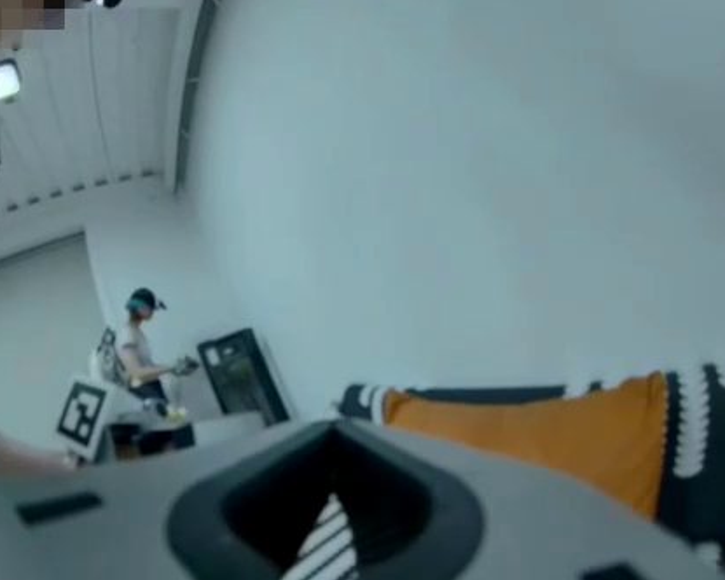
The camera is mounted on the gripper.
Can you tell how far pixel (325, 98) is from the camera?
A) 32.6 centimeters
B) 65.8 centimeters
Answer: B
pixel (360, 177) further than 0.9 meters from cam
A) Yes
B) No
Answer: B
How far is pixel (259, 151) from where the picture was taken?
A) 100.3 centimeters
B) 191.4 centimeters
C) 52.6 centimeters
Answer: A
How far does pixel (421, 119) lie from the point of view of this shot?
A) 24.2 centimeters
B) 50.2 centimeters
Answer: B
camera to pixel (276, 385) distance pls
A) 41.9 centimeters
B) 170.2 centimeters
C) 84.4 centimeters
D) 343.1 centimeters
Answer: B
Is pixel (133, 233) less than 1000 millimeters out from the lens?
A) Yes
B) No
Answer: B
